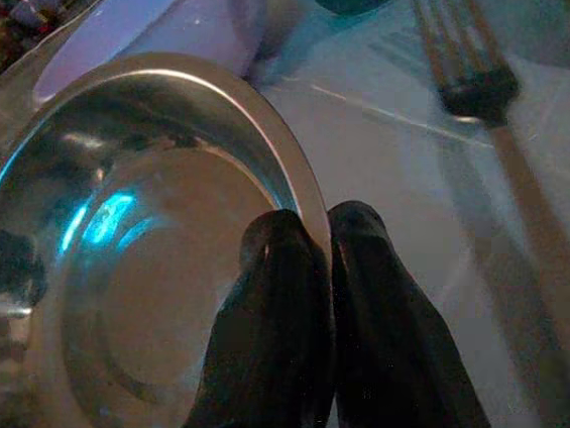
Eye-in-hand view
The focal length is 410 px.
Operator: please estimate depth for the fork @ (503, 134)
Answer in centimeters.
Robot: 11.9 cm
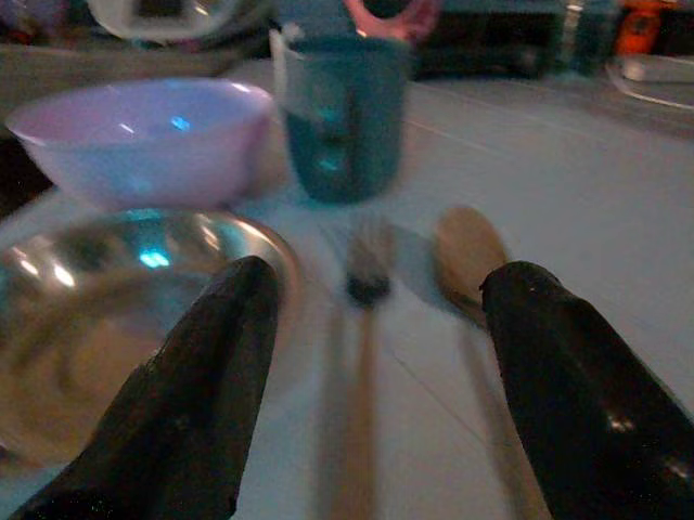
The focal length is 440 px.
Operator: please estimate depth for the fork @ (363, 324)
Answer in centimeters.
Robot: 17.5 cm
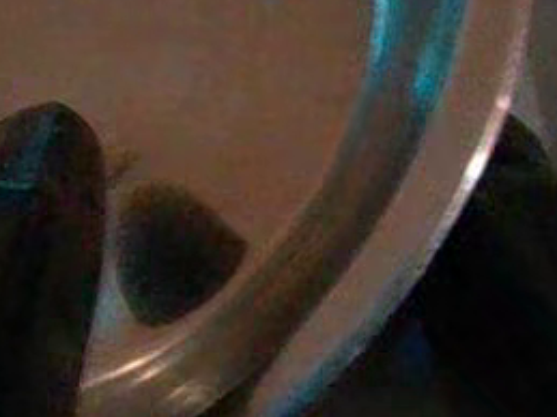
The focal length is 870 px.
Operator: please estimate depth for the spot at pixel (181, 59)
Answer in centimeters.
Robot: 12.1 cm
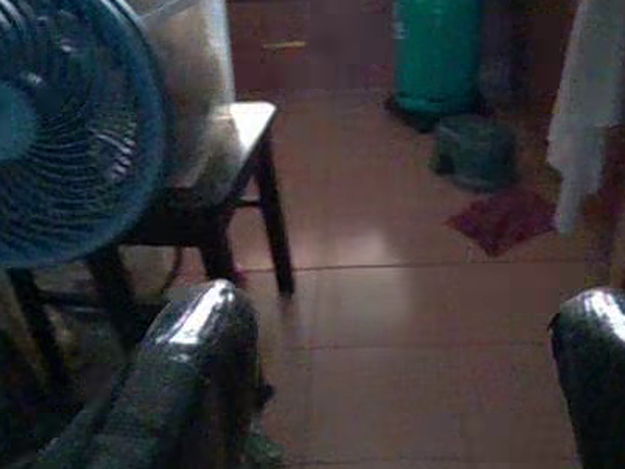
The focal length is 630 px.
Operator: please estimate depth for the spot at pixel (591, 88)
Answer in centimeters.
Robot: 110.9 cm
